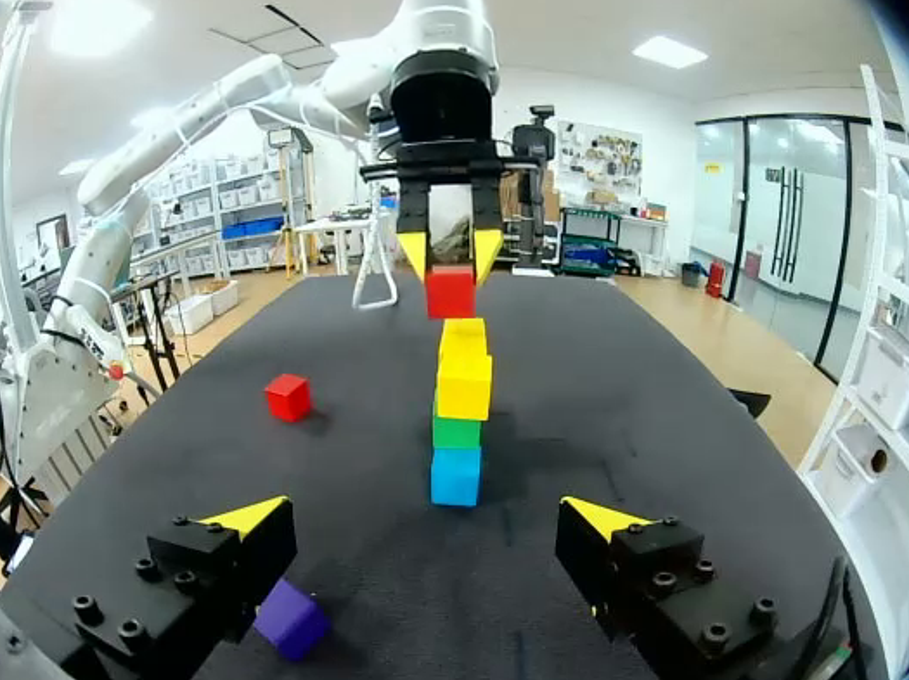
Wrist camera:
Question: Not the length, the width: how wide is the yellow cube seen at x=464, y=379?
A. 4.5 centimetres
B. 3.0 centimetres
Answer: B

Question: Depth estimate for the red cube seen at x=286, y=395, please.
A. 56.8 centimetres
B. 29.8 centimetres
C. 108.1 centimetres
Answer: B

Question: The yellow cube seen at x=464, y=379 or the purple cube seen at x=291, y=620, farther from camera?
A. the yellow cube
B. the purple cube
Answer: A

